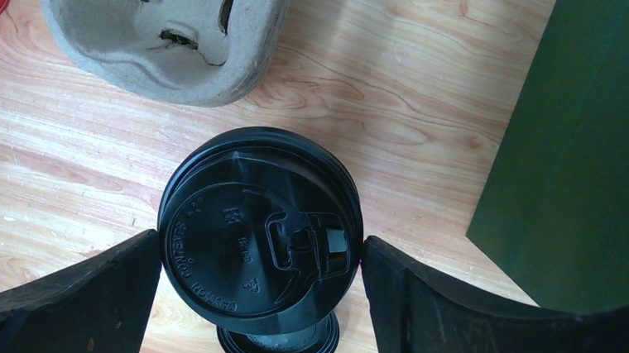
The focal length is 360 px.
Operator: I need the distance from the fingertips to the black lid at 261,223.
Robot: about 1.6 centimeters
